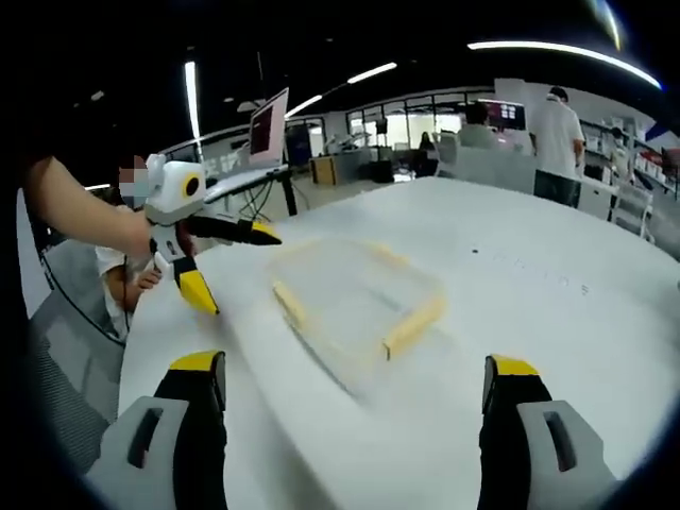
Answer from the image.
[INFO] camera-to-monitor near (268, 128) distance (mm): 609
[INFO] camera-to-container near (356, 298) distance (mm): 286
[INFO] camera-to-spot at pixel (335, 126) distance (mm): 5093
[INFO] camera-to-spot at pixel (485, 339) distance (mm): 191
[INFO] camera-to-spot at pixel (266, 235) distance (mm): 286
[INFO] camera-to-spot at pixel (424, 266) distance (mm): 331
